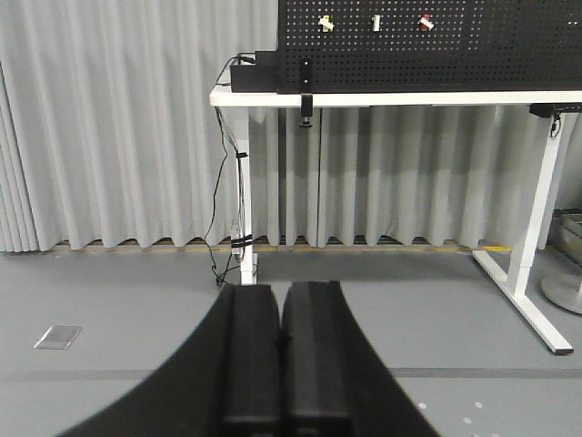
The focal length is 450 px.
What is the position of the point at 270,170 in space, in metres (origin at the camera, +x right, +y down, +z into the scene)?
(-0.047, -0.122, 2.010)

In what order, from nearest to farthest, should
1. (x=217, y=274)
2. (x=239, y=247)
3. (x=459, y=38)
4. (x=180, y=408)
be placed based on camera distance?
(x=180, y=408)
(x=459, y=38)
(x=239, y=247)
(x=217, y=274)

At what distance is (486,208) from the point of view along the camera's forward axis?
6.931ft

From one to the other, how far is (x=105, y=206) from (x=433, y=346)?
4.935 feet

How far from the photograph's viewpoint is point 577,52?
1189 mm

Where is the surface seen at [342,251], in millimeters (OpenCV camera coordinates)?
(296, 259, 2159)

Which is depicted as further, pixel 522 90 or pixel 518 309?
pixel 518 309

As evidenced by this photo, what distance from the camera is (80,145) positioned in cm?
202.3

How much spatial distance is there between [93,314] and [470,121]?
173.3cm

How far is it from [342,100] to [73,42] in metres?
1.225

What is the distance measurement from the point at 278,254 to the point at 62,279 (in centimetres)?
94.5

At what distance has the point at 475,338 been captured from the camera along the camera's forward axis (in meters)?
1.568

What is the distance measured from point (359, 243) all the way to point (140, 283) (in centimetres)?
102.7

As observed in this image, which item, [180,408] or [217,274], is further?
[217,274]

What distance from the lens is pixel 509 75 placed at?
1.206 m

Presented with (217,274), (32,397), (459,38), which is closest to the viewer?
(459,38)

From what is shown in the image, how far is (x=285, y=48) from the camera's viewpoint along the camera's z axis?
116.3cm

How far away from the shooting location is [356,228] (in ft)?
7.141

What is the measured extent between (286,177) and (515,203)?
42.29 inches

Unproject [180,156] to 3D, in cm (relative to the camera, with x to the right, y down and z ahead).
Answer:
(-45.3, -18.8, 202.2)

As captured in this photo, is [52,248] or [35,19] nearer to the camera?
[35,19]

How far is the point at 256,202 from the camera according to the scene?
6.930 ft

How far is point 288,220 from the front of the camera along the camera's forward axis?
82.88 inches
